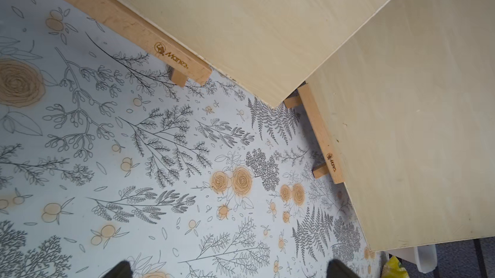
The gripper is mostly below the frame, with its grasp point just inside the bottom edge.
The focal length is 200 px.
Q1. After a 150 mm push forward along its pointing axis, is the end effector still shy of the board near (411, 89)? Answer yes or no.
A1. yes

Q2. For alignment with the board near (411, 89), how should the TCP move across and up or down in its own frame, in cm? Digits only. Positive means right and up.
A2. 28.9, 3.3

